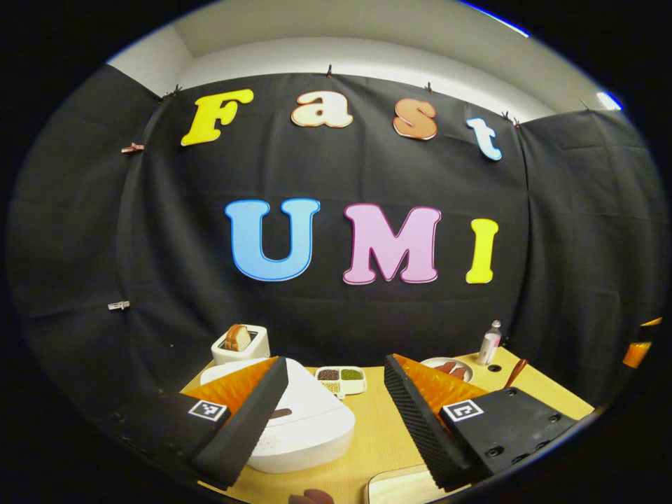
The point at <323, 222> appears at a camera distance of 71 centimeters.
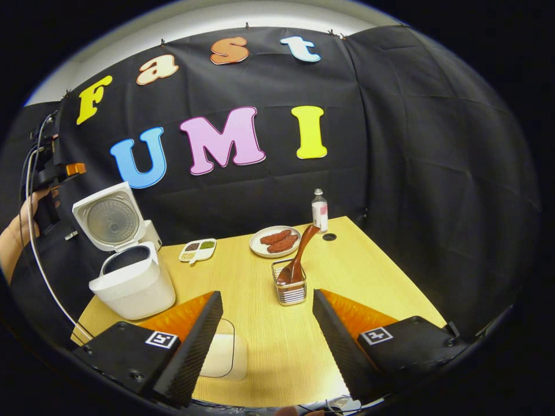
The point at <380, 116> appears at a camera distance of 75 centimeters.
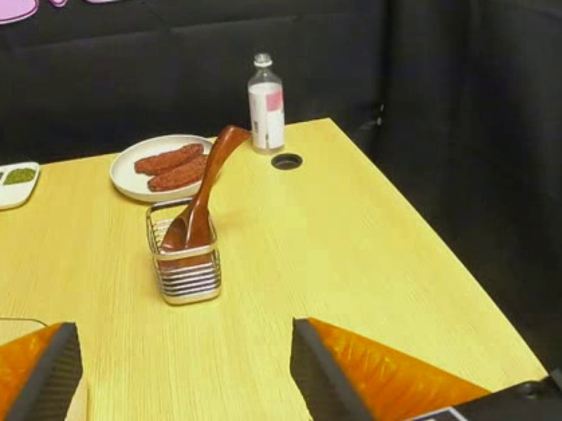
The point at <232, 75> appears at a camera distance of 91 centimeters.
